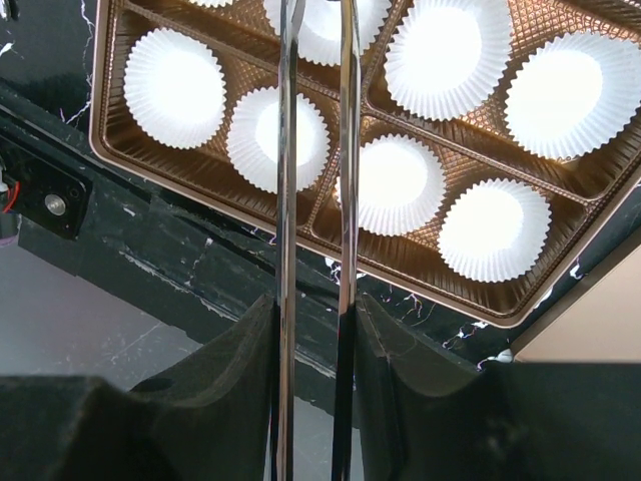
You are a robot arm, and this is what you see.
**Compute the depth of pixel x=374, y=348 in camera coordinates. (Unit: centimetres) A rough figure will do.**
Close to 9cm.

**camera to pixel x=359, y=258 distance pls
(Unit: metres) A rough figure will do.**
0.31m.

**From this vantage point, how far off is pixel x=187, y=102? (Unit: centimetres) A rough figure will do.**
Around 29cm.

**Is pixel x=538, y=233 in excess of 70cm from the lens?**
No.

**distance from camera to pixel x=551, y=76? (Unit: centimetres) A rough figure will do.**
25cm from the camera.

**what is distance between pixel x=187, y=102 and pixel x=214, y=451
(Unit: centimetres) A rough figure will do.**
27cm or so.

